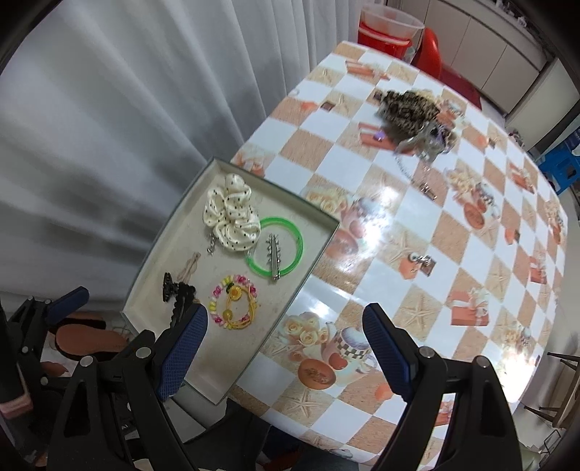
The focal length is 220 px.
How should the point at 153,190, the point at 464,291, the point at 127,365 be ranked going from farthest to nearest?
the point at 153,190 > the point at 464,291 > the point at 127,365

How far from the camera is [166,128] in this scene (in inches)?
16.40

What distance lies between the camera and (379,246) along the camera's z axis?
0.28 metres

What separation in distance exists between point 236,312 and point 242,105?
1.881 ft

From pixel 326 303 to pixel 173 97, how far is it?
0.53 metres

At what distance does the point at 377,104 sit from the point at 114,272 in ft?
2.68

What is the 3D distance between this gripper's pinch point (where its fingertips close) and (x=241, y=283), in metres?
0.17

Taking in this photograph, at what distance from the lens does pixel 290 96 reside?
0.35 m

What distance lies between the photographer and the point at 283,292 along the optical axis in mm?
284

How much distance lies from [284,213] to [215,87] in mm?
400

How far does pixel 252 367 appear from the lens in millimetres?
271

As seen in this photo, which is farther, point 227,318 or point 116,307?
point 116,307

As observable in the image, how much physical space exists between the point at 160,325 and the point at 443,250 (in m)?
0.45

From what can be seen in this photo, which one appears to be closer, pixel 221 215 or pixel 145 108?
pixel 221 215

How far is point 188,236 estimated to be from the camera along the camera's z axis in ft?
1.04

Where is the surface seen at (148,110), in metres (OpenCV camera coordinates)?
(-0.287, -0.291, 0.343)

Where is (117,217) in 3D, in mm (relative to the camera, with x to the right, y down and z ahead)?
(-413, -75, 438)

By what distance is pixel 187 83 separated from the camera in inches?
14.63

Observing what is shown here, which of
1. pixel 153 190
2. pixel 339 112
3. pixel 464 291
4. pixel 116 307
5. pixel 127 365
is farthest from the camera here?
pixel 116 307

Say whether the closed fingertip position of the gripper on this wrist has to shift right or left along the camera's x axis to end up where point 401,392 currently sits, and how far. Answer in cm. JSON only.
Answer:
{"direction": "right", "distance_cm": 4.6}

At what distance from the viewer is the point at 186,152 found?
1.714 ft

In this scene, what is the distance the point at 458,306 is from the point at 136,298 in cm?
50.6

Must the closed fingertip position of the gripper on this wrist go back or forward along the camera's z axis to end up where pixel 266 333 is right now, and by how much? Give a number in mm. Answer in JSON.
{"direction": "forward", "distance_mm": 147}

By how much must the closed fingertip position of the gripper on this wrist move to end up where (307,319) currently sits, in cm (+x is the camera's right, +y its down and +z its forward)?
(3.0, 5.7, 14.7)

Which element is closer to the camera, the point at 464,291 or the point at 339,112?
the point at 464,291

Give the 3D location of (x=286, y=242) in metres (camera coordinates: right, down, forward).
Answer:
(0.004, -0.006, 0.295)

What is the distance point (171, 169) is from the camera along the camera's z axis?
55.7cm
